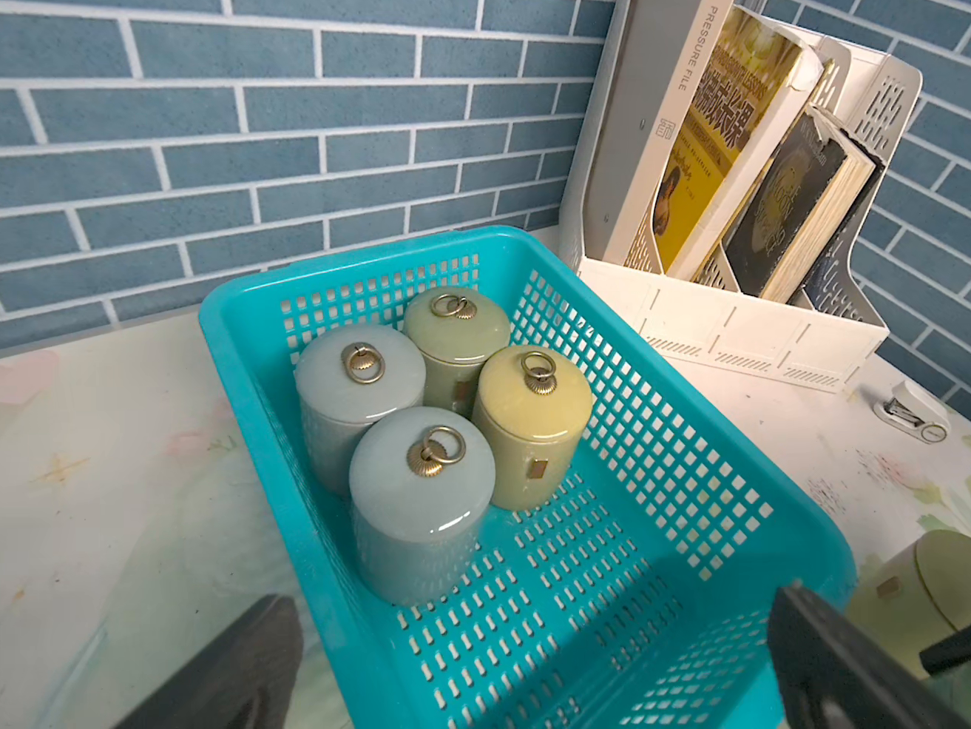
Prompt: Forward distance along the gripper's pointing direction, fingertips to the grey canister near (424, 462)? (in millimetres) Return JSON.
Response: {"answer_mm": 145}

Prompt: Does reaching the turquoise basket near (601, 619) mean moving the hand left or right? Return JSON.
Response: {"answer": "right"}

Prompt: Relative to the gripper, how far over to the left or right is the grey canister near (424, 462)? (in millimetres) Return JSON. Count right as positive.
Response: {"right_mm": -60}

